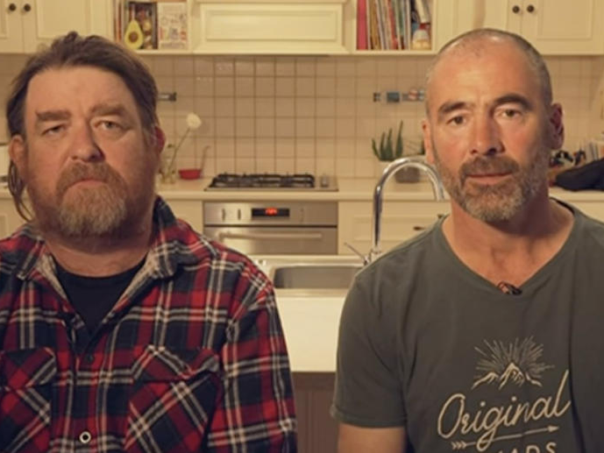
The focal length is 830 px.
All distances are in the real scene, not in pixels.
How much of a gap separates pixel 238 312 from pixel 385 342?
0.23 meters

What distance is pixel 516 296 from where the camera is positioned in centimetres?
128

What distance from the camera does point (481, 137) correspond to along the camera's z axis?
1.25 m

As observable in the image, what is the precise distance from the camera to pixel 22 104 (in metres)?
1.36

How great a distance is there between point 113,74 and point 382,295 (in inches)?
21.9

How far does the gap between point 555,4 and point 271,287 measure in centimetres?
284

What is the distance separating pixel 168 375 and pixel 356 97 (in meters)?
3.06

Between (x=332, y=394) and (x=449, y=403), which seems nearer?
(x=449, y=403)

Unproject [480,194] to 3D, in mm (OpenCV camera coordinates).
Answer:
(271, -48, 1266)

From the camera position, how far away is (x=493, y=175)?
49.4 inches

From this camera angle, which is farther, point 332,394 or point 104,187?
point 332,394

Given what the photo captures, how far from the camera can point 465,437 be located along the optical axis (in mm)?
1266

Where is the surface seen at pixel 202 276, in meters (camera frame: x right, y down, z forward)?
(-0.16, 0.08, 1.33)

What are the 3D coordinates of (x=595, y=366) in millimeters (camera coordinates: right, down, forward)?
(446, 213, 1265)

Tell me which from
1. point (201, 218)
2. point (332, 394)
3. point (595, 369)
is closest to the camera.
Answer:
point (595, 369)

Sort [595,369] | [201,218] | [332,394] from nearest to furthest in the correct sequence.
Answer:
1. [595,369]
2. [332,394]
3. [201,218]

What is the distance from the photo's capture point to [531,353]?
1.26 meters

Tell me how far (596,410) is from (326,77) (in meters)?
3.07

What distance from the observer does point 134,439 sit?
49.4 inches

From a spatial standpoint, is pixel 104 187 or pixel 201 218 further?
pixel 201 218

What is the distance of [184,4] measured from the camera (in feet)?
12.2

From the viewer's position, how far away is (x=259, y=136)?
13.8 ft

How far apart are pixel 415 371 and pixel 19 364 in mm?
603
